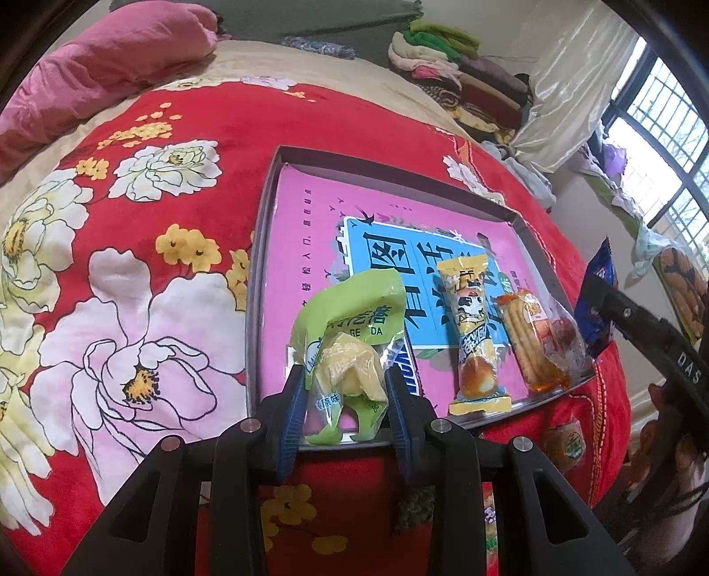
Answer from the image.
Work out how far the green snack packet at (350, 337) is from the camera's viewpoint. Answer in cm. 12.3
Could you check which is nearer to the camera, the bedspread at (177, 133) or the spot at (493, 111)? bedspread at (177, 133)
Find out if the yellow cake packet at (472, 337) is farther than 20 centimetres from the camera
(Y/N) N
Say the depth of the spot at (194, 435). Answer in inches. 4.0
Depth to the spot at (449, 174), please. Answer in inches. 14.2
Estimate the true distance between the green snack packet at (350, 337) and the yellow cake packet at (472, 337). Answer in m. 0.083
